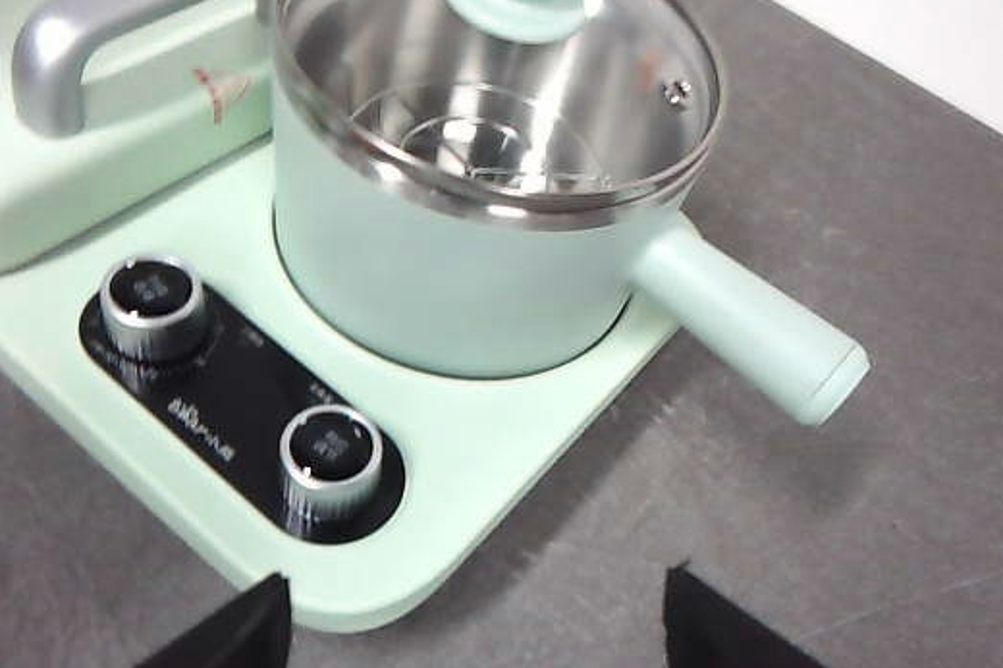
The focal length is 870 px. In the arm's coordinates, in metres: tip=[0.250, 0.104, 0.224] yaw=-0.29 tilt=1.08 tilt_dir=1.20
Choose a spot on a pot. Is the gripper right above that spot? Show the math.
Pot: at (531, 56)
Going straight down, the gripper lands: below the image
Gap right in the image ≈ 0.024 m
Gap up in the image ≈ 0.231 m
Image right, in the arm's axes = (cos(yaw), sin(yaw)) = (cos(-0.29), sin(-0.29)) = (0.958, -0.286)
Image up, in the arm's axes = (-sin(yaw), cos(yaw)) = (0.286, 0.958)
Move = gap right · image right + gap up · image up = 0.024 · (0.958, -0.286) + 0.231 · (0.286, 0.958) = (0.089, 0.214) m
Target = tip + move = (0.250, 0.104) + (0.089, 0.214) = (0.339, 0.318) m
Distance to move = √(0.089² + 0.214²) = 0.232 m
Lined up (within 0.02 m)? 0.232 ≥ 0.02, so no
